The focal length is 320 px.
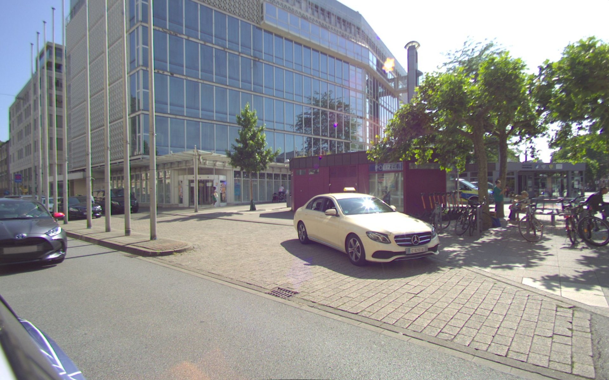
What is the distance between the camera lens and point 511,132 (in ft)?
46.9

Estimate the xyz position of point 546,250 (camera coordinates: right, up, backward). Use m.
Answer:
(5.53, -1.34, -7.09)

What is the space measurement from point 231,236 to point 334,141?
38774mm

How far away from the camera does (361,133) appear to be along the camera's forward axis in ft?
173

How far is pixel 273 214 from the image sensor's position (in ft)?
62.3

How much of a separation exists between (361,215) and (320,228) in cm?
139

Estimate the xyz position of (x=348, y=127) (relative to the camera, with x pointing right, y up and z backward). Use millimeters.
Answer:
(7772, 9492, -50268)

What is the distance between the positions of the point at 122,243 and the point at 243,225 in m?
5.74

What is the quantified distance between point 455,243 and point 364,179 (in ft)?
27.6

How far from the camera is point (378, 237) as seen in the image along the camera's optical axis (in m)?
6.14

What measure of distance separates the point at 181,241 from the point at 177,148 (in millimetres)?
24932

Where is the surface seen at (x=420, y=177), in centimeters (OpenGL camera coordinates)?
(579, 55, -1523)

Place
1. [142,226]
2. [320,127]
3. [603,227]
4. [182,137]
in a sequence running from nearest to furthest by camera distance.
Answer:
[603,227]
[142,226]
[182,137]
[320,127]

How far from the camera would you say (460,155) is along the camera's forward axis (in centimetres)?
1610

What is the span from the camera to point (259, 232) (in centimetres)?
1216

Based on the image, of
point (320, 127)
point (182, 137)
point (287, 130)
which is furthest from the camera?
point (320, 127)

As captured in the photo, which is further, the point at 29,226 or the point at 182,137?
the point at 182,137

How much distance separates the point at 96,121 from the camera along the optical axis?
38.9 meters

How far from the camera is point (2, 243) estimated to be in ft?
21.8

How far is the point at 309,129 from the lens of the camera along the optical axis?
1769 inches

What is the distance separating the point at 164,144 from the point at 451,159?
27.5m

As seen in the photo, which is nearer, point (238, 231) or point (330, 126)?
point (238, 231)

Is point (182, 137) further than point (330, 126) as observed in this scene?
No
